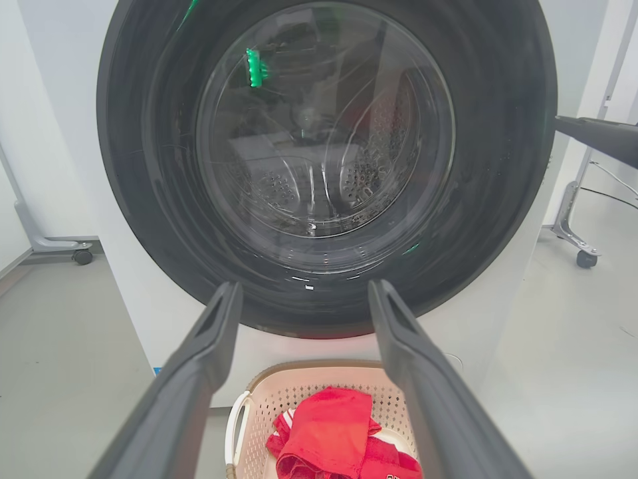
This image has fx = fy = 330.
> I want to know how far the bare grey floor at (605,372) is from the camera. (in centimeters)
Around 67.1cm.
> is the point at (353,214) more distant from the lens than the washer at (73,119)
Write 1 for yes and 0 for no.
1
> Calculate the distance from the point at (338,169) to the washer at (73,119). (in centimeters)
Around 31.3cm.
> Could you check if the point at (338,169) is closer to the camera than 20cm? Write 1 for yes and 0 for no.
0
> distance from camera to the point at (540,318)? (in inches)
Around 32.4in.
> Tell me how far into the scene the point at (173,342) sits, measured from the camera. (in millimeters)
Around 489mm.
